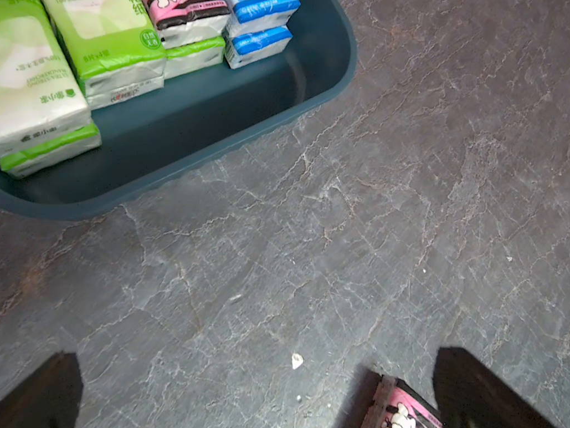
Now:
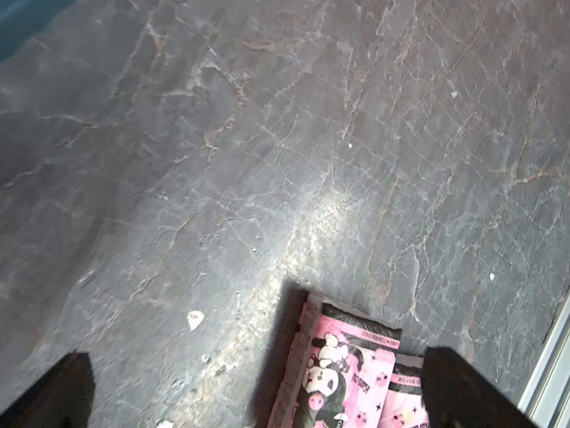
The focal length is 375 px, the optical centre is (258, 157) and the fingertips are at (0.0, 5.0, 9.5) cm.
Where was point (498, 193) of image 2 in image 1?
[553, 357]
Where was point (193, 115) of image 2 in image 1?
[320, 214]
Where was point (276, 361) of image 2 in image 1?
out of view
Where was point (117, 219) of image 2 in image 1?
[262, 265]
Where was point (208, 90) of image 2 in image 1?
[331, 201]
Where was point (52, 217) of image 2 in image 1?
[226, 249]
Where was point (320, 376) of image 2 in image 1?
out of view
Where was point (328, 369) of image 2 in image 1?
out of view
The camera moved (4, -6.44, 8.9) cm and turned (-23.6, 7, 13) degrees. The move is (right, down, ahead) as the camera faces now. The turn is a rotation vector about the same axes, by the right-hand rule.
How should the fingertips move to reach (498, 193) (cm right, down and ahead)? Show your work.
Same point in image 1: (553, 357)
Lens distortion: small, but non-square pixels can throw off triangulation
Depth ≈ 27.6 cm
Right of the camera ≈ 17.7 cm
Down from the camera ≈ 2.5 cm
From the fingertips = (right, down, depth) - fingertips = (17.7, 2.5, 27.6) - (0.0, 5.0, 9.5) = (17.7, -2.5, 18.1) cm
Would closing now pinch that exact spot? no
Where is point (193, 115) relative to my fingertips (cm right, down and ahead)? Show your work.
Same point in image 1: (320, 214)
Lens distortion: small
Corrected for the turn = (320, 214) rotated by (23.6, -7, -13) degrees = (268, 48)
Parallax in x = 268 - 193 = 75 px
Pixels from centre = 268 - 258 = 10 px
Depth = (focal length · move right - pixels from centre · move ahead) / parallax = (375 · 4 - 10 · 8.9) / 75 = (1500 - 89) / 75 = 1411 / 75 = 18.8 cm
Right of the camera = (x - centre x) · depth / focal length = (193 - 258) · 18.8 / 375 = -3.3 cm
Down from the camera = (y - centre y) · depth / focal length = (115 - 157) · 18.8 / 375 = -2.1 cm
From the fingertips = (right, down, depth) - fingertips = (-3.3, -2.1, 18.8) - (0.0, 5.0, 9.5) = (-3.3, -7.1, 9.3) cm
Would closing now pinch that exact spot? no
